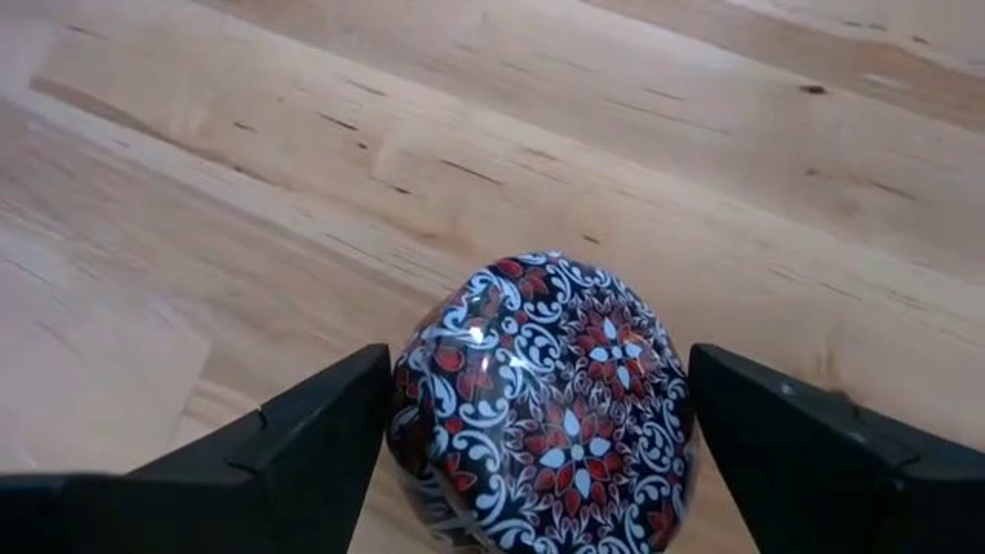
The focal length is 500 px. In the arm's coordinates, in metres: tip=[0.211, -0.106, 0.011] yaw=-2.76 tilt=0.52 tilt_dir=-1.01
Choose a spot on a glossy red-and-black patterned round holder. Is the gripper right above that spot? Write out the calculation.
Glossy red-and-black patterned round holder: at (539, 433)
Going straight down, the gripper lands at: (550, 365)
Offset right in the image ≈ -0.002 m
Offset up in the image ≈ -0.011 m
Image right, in the arm's axes = (cos(yaw), sin(yaw)) = (cos(-2.76), sin(-2.76)) = (-0.928, -0.372)
Image up, in the arm's axes = (-sin(yaw), cos(yaw)) = (0.372, -0.928)
Move = offset right × image right + offset up × image up = -0.002 × (-0.928, -0.372) + (-0.011) × (0.372, -0.928) = (-0.002, 0.011) m
New position = tip + move = (0.211, -0.106) + (-0.002, 0.011) = (0.209, -0.095) m
Distance to move = √((-0.002)² + 0.011²) = 0.011 m
Lined up (within 0.02 m)? 0.011 < 0.02, so yes
